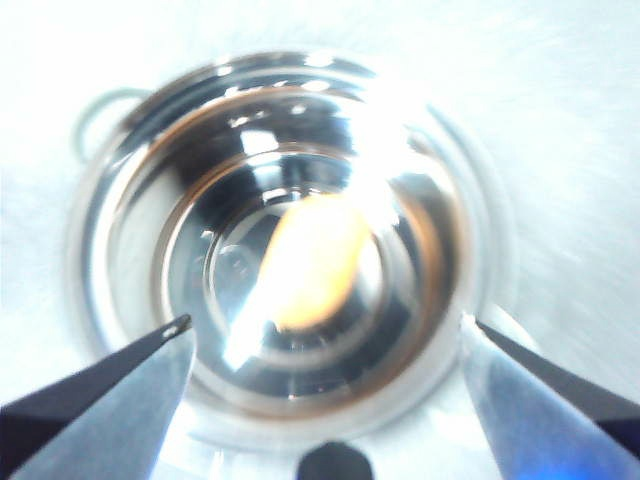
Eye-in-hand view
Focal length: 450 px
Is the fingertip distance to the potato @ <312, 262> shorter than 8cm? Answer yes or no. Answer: No
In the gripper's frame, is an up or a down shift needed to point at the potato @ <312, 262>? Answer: Down
